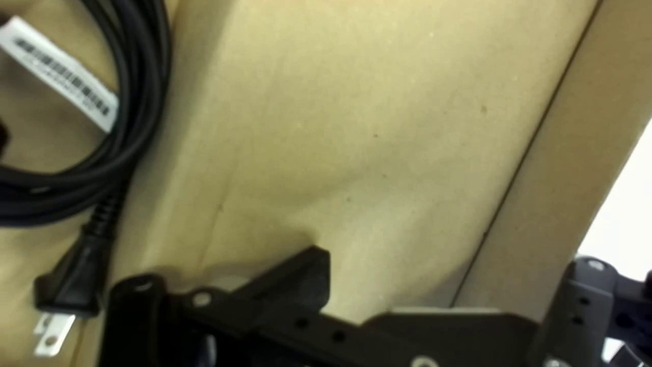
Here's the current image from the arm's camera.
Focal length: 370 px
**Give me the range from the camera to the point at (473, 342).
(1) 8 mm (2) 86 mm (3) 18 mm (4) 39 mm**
2

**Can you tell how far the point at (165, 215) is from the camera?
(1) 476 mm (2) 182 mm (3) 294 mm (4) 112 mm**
4

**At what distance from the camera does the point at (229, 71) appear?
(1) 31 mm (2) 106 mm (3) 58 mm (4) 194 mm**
2

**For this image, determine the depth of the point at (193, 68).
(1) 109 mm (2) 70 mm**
1

